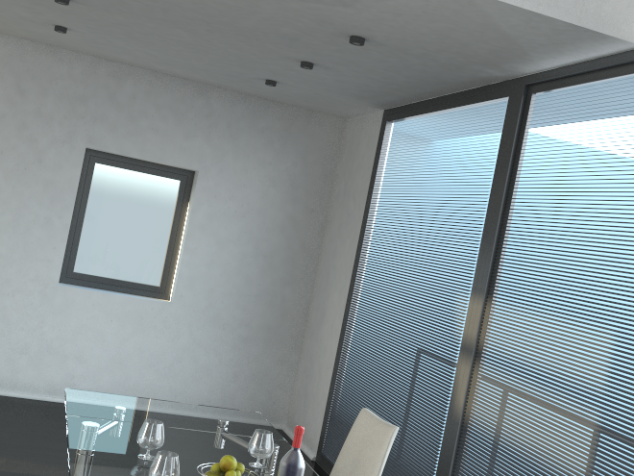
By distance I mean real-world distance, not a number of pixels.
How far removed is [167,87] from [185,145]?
18.9 inches

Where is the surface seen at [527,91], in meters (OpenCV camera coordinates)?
(1.12, -0.78, 4.50)

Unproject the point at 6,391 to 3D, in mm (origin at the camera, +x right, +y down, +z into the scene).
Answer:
(-2387, 1181, 6604)

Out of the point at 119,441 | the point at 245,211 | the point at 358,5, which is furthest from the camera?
the point at 245,211

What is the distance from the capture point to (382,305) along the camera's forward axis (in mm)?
5797

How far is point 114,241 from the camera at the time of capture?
701cm

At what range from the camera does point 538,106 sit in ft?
14.3

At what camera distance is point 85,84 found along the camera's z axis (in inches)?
262

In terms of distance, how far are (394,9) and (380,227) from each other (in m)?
2.51

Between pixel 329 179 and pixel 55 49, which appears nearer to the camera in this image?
pixel 55 49

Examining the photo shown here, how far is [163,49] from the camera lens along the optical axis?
5.80 meters

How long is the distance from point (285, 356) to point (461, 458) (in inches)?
120

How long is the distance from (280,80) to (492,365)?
275 centimetres

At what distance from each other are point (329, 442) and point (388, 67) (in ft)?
9.16

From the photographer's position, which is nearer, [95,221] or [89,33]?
[89,33]

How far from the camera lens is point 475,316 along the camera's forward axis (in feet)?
14.8

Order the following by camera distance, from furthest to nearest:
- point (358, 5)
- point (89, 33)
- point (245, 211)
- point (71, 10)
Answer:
point (245, 211), point (89, 33), point (71, 10), point (358, 5)

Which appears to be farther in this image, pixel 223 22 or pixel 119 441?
pixel 223 22

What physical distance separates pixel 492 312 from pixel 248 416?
1344 mm

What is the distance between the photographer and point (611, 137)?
3.68 meters

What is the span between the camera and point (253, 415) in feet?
13.5

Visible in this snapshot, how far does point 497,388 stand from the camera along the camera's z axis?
4.24m

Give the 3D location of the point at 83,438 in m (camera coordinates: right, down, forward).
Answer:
(-0.86, 0.74, 3.17)
